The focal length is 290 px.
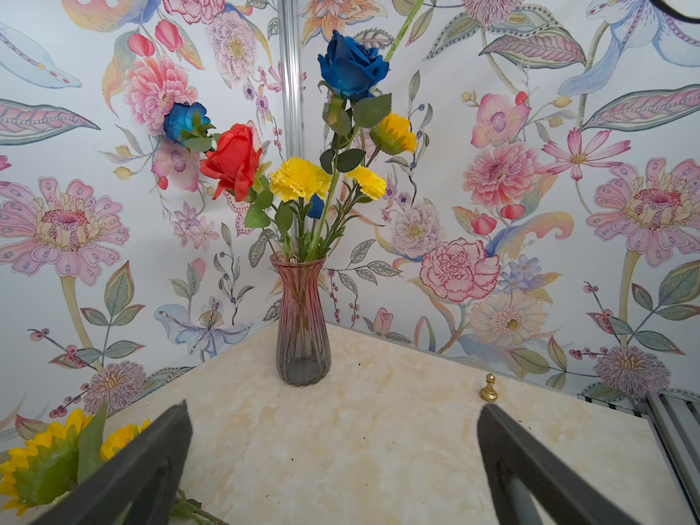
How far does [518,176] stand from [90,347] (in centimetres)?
76.9

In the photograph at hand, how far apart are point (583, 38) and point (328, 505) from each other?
0.706 metres

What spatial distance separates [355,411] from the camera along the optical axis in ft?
1.550

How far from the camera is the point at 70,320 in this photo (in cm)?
41.7

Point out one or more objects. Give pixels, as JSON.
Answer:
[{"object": "pink ribbed glass vase", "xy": [302, 336]}]

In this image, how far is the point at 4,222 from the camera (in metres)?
0.347

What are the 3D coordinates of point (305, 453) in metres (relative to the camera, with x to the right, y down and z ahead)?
(-0.062, 0.241, 0.400)

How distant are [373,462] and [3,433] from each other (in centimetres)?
49.2

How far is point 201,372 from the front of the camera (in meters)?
0.565

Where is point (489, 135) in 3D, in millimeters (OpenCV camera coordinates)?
(256, -220, 554)

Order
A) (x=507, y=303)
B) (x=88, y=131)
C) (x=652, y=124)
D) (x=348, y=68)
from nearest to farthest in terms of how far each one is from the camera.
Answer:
(x=348, y=68)
(x=88, y=131)
(x=652, y=124)
(x=507, y=303)

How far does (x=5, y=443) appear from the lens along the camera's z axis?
1.223 feet

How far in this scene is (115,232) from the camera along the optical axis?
17.85 inches

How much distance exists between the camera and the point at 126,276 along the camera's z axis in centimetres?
47.5

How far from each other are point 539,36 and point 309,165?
0.442 m

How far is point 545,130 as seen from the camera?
0.512 m

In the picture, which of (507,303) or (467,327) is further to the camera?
(467,327)
